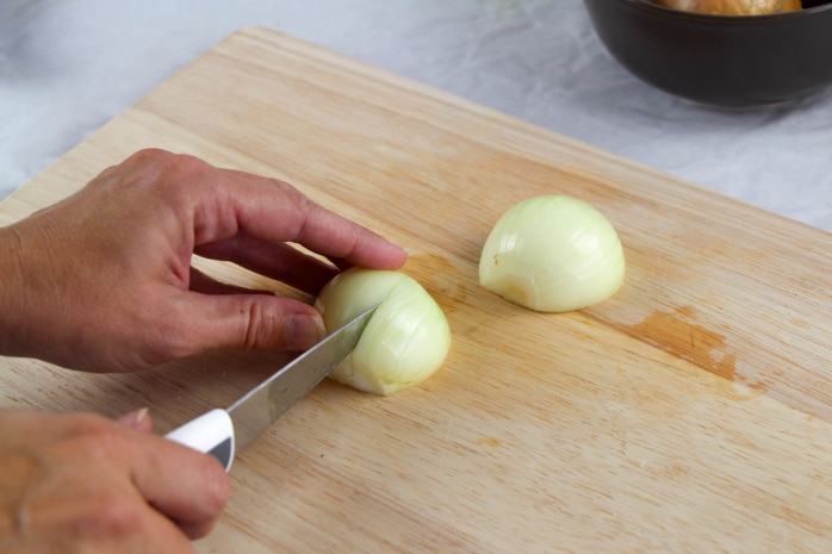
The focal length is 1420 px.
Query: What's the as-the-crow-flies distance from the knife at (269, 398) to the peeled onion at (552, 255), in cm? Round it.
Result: Approximately 15 centimeters
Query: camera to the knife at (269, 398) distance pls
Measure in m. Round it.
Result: Approximately 0.61 meters
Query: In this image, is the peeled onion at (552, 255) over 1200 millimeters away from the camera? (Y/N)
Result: N
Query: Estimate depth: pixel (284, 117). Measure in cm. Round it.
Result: Approximately 81 centimeters
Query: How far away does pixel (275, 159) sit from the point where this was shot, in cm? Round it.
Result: Approximately 79 centimeters
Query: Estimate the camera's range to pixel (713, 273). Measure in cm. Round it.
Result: Approximately 70 centimeters
